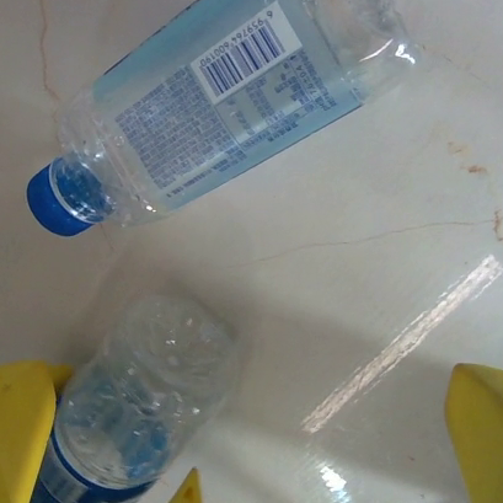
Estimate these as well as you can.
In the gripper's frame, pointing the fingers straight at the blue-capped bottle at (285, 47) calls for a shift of 1.0 cm to the right and 5.3 cm up.
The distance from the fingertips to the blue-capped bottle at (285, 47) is 9.2 cm.
